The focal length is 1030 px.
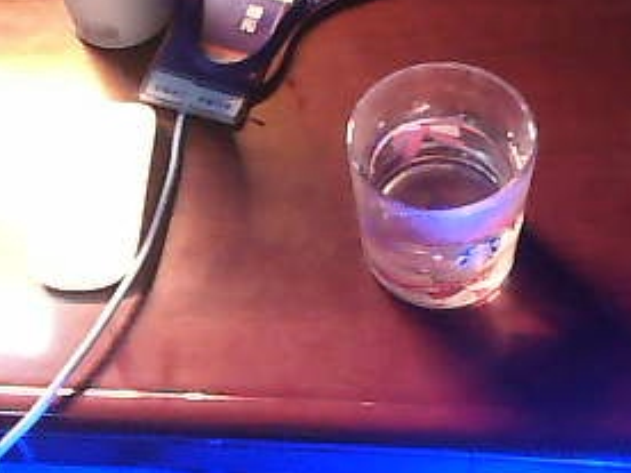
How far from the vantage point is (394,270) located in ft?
1.54

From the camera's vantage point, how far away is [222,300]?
0.50 meters

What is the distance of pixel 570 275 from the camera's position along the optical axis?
49.7cm

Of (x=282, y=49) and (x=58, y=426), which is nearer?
(x=58, y=426)

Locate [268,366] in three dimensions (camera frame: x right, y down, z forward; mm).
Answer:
(-22, 59, 485)

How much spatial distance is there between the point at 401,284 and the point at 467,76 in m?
0.10

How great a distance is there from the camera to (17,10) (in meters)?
0.61

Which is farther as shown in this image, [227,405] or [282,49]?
[282,49]

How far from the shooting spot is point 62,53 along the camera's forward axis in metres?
0.59

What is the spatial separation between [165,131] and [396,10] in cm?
15.1

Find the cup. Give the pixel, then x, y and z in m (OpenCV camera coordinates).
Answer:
(442, 179), at (0.057, -0.026, 0.468)

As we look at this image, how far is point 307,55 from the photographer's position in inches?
22.68

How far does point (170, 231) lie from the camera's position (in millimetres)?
524

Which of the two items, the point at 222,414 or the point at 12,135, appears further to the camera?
the point at 12,135

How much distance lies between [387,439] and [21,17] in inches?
13.01

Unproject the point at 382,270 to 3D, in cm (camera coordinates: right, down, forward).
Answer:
(3.1, 1.6, 48.0)

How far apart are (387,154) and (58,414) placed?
0.19 metres

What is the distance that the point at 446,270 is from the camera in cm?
45.6
